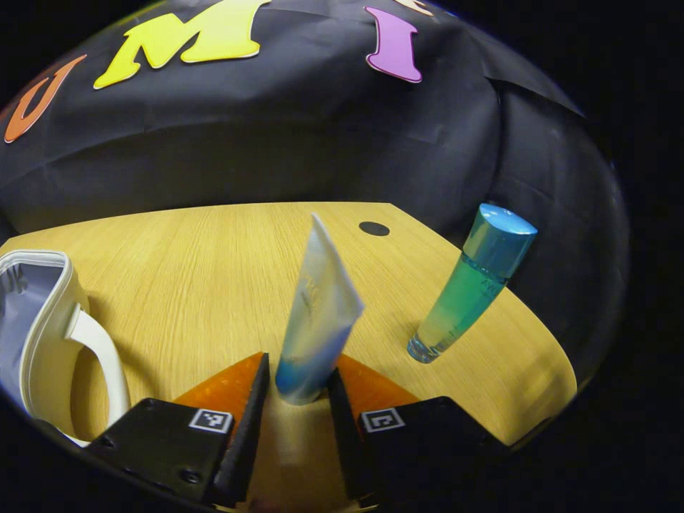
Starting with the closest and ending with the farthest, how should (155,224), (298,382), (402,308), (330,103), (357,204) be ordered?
(298,382), (402,308), (155,224), (330,103), (357,204)

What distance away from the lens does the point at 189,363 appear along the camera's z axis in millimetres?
125

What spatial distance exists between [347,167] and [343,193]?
0.213 ft

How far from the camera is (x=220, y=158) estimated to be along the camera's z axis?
1.094 feet

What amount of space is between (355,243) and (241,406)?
28.6 cm

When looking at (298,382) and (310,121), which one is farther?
(310,121)

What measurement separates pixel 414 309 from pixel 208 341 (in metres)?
0.201

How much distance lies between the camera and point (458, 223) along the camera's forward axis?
68.3 cm

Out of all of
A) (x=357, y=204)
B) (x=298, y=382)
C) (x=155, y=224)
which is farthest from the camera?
(x=357, y=204)

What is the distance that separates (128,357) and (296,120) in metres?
0.462

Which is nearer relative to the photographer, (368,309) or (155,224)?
(368,309)

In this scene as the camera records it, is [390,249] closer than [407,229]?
Yes

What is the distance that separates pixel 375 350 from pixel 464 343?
4.10 inches

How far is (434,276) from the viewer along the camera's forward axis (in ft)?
0.959

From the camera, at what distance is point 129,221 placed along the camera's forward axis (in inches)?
11.05

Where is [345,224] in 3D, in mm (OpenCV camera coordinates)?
(8, -63, 387)

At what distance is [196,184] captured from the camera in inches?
13.42

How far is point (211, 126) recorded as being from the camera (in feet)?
0.950

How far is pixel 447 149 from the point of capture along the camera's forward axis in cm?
50.6

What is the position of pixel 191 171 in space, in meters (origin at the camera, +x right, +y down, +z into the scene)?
(-0.265, -0.181, 0.321)

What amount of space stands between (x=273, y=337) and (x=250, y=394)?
0.291ft

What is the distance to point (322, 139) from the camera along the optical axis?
389mm

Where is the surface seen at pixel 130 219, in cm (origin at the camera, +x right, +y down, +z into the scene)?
(-39.8, -8.7, 29.0)
